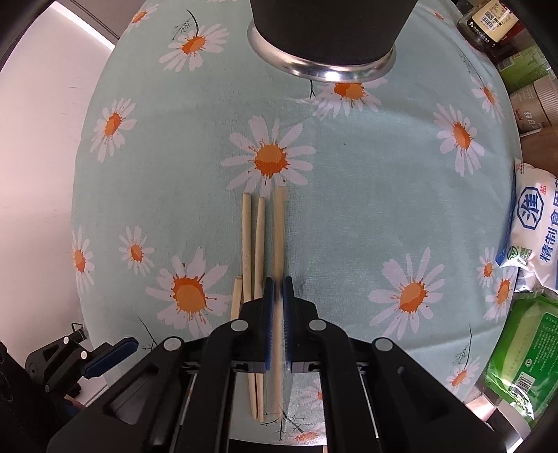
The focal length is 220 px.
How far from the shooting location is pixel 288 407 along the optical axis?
5.46 inches

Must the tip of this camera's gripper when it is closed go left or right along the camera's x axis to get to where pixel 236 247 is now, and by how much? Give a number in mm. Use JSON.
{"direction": "left", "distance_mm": 26}

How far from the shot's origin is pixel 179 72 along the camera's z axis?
12.3cm

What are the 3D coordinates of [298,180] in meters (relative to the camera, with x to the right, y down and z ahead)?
(0.013, -0.030, 0.124)

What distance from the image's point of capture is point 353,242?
0.125 meters

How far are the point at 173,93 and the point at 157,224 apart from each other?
3.97 inches

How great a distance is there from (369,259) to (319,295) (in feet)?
0.127

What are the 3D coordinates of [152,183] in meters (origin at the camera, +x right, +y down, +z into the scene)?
(-0.088, -0.034, 0.131)

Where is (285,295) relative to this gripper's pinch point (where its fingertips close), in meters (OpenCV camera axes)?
(0.003, -0.004, -0.023)

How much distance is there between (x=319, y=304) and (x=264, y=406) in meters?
0.113

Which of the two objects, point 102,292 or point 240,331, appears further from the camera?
point 102,292

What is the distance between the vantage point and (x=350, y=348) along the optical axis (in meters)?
0.066

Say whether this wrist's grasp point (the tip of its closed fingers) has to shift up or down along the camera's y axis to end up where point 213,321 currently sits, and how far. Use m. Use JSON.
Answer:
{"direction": "down", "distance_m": 0.026}

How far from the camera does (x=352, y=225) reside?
124 millimetres

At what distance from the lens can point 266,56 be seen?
11.5 cm

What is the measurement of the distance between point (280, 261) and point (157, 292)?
0.096 meters

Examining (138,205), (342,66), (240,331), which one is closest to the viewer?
(240,331)

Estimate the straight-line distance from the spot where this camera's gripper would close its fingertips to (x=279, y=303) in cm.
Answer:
1.0

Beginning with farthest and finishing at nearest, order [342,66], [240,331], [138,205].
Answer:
1. [138,205]
2. [342,66]
3. [240,331]

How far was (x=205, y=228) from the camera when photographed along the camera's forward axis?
131 millimetres

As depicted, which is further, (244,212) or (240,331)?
(244,212)

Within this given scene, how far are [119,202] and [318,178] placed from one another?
150mm

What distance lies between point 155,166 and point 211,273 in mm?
86

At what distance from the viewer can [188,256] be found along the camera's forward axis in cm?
13.3

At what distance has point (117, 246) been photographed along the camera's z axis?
0.451 feet

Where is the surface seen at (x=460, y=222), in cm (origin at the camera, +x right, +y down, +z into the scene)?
(13.9, -0.6, 11.7)

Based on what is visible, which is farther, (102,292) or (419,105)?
(102,292)
